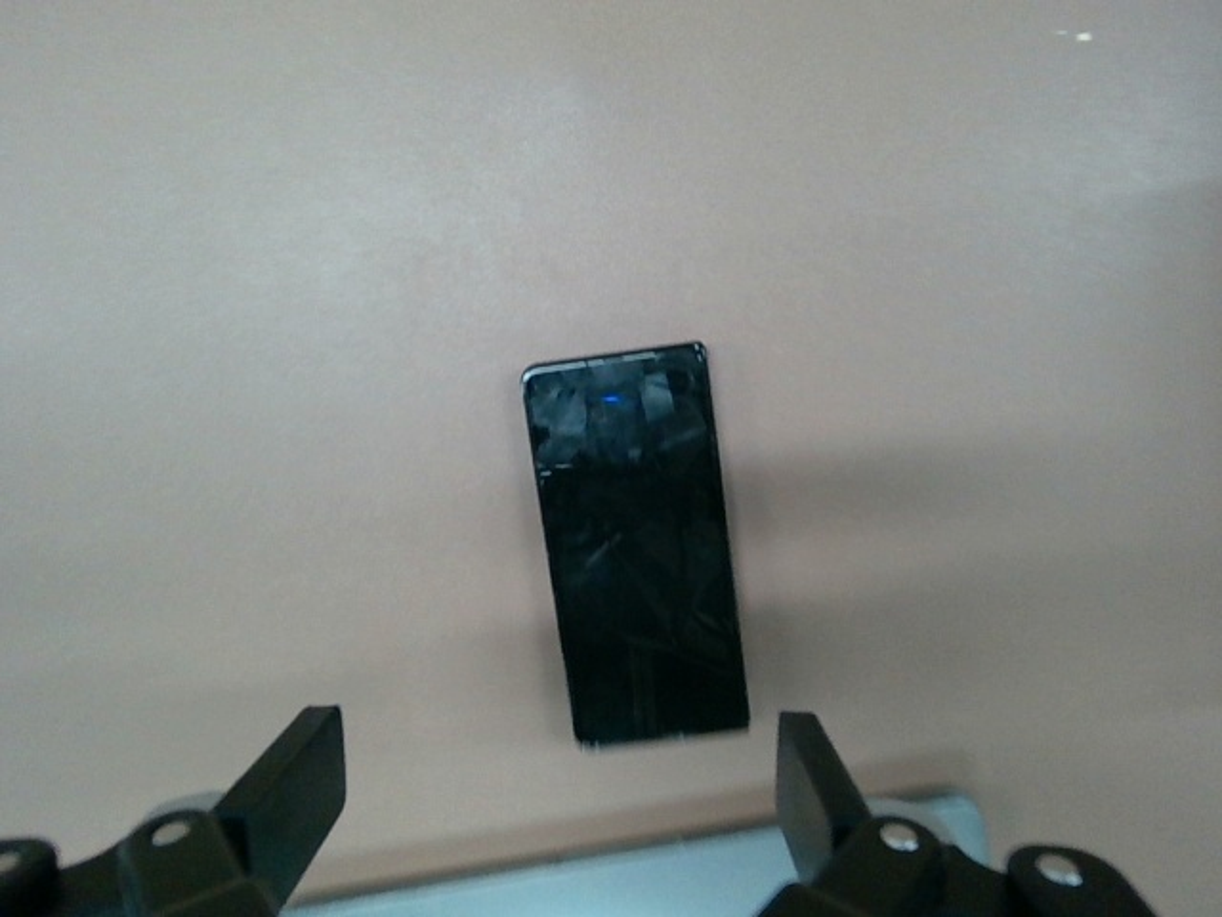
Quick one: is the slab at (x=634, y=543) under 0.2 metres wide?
Yes.
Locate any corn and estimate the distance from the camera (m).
No corn in this image.
